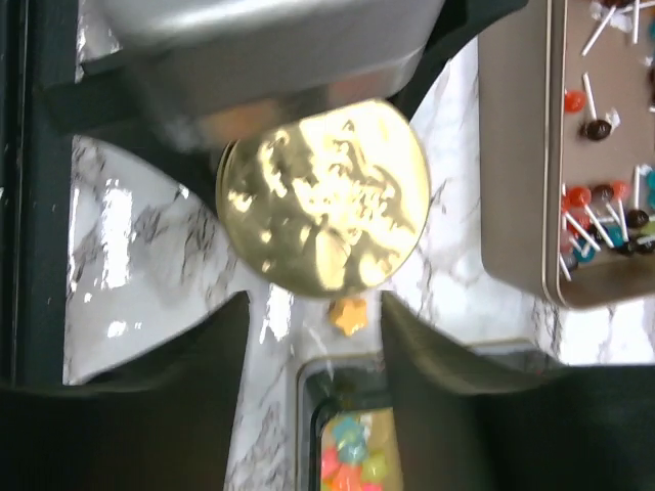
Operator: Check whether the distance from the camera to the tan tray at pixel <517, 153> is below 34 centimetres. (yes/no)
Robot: yes
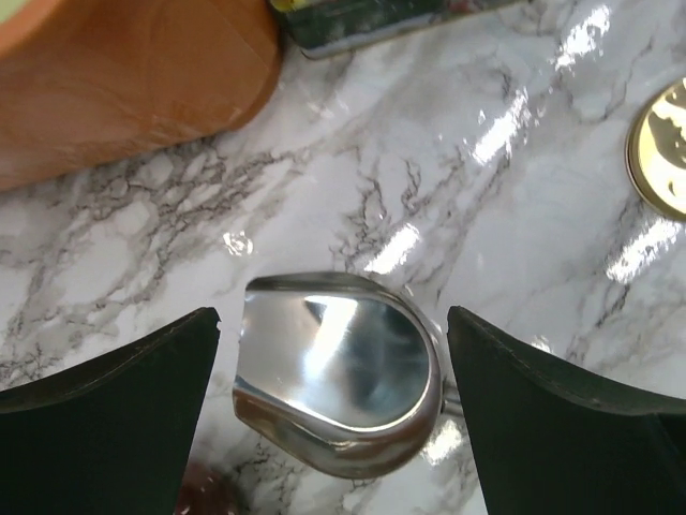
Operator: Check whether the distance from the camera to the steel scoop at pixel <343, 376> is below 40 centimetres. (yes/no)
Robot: yes
